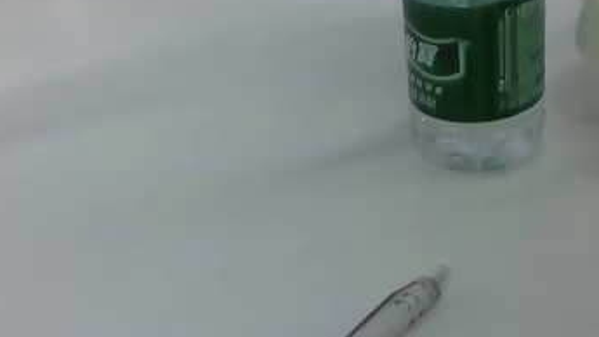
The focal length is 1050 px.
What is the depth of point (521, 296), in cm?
40.0
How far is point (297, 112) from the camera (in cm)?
53.9
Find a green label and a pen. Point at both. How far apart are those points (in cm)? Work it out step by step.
Green label: at (476, 56), depth ≈ 42.7 cm
Pen: at (388, 323), depth ≈ 38.9 cm
Gap in the image plane ≈ 11.2 cm
Depth gap = 42.7 − 38.9 = 3.8 cm
Straight-line distance = √(gap in the image plane² + depth gap²) = √(11.2² + 3.8²) = 11.8 cm
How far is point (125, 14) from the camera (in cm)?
66.6
